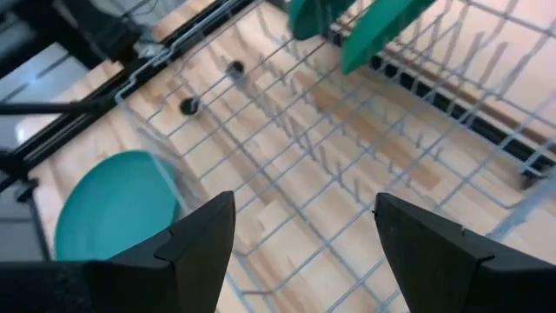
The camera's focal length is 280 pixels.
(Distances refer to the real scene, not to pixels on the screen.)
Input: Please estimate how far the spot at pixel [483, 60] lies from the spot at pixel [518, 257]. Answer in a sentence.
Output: The segment joining the spot at pixel [483, 60] and the spot at pixel [518, 257] has a length of 56.9 cm.
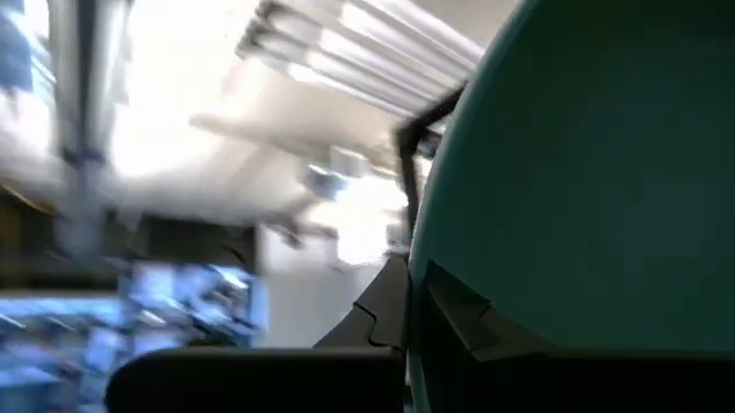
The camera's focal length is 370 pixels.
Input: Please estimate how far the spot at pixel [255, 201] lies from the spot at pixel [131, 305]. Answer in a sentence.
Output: The segment joining the spot at pixel [255, 201] and the spot at pixel [131, 305] has a length of 146.0 cm.
